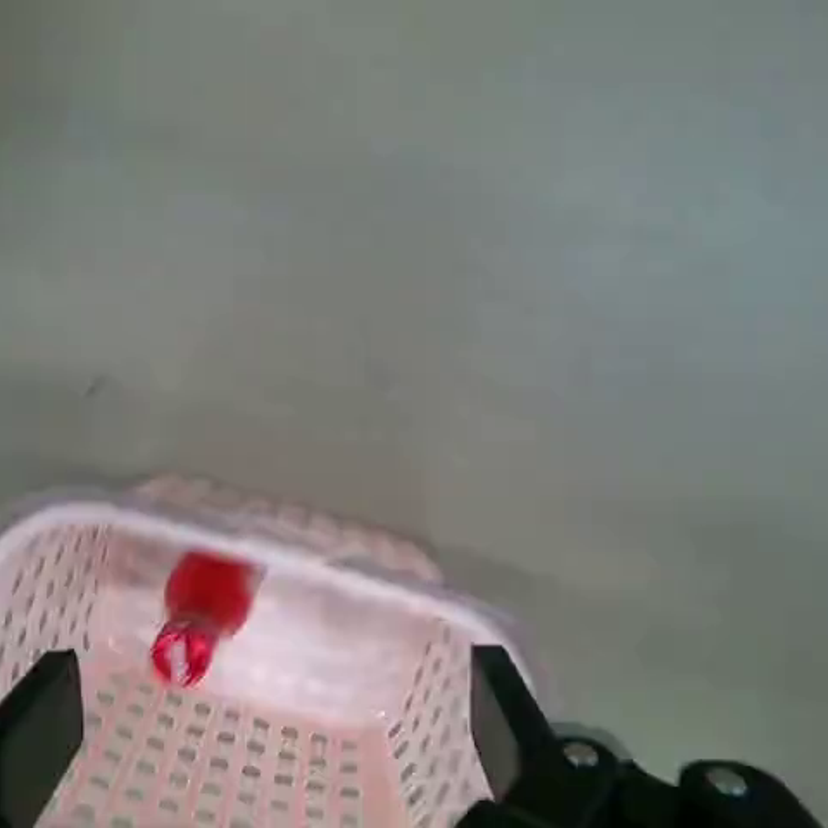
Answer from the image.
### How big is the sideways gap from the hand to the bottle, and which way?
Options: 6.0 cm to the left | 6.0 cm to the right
6.0 cm to the left

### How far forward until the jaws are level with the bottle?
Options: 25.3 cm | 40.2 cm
25.3 cm

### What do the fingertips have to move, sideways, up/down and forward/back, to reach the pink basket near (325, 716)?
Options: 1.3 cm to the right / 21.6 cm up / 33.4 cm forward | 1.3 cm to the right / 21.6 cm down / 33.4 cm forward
1.3 cm to the right / 21.6 cm down / 33.4 cm forward

